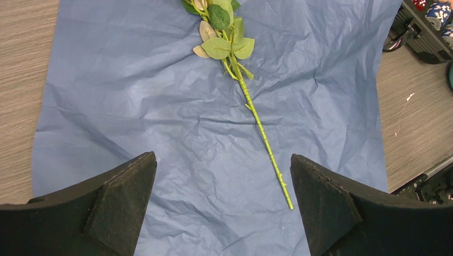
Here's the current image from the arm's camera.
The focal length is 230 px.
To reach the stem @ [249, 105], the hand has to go right.
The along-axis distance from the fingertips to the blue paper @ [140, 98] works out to 160 mm.
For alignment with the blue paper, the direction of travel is left.
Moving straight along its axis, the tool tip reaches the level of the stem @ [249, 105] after 180 mm.
